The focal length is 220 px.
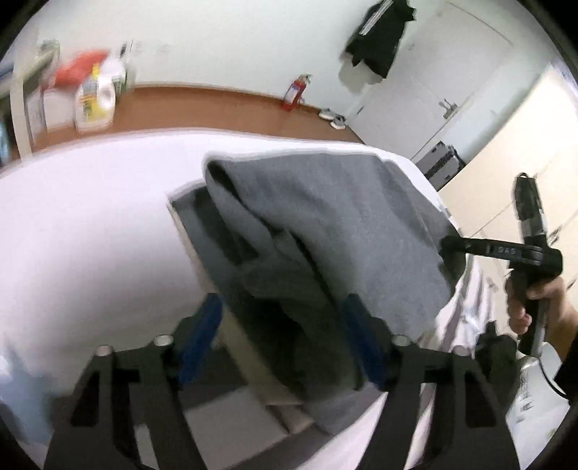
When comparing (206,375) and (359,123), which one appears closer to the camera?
(206,375)

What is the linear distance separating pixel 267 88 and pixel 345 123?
1.081 meters

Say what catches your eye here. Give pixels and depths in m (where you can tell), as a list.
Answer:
- red extinguisher (296, 92): 1.495 m
- grey garment (325, 231)
- white bed (90, 224)

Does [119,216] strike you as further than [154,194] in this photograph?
No

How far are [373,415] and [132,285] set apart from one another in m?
0.267

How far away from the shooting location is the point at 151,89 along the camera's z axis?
98.8cm

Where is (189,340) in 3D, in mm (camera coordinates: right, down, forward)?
(-34, 37, 68)

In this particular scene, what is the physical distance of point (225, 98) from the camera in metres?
1.316

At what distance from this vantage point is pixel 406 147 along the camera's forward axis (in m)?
1.753

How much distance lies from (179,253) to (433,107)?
2.234 m

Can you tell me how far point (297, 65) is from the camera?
1344 millimetres

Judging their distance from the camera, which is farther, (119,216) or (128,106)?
(128,106)

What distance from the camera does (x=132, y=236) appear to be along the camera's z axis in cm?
17.0

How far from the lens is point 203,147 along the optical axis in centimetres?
27.5

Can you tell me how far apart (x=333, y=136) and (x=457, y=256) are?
1858 mm

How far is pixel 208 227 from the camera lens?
0.635ft

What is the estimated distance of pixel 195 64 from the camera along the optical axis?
1.000 meters

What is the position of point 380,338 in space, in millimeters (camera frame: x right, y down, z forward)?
(37, 39, 73)
